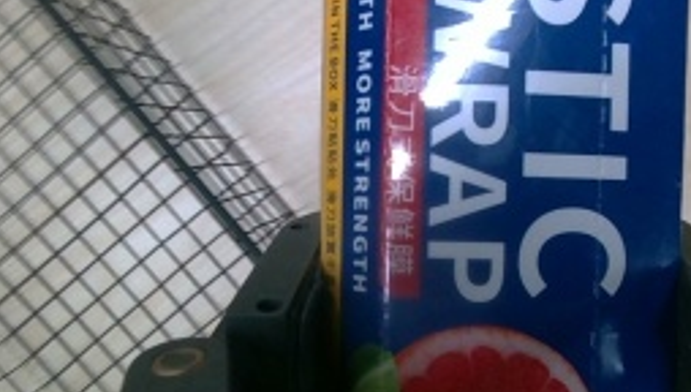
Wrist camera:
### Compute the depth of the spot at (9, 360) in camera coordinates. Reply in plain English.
The camera sees the spot at (9, 360) at a depth of 27.2 cm.

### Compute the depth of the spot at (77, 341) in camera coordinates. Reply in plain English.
The camera sees the spot at (77, 341) at a depth of 26.9 cm.

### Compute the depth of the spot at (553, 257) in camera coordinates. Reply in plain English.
The camera sees the spot at (553, 257) at a depth of 7.5 cm.

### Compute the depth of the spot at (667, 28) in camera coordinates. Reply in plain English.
The camera sees the spot at (667, 28) at a depth of 7.4 cm.

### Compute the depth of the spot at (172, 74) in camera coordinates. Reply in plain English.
The camera sees the spot at (172, 74) at a depth of 26.0 cm.

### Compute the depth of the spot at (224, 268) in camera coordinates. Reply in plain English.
The camera sees the spot at (224, 268) at a depth of 26.3 cm.

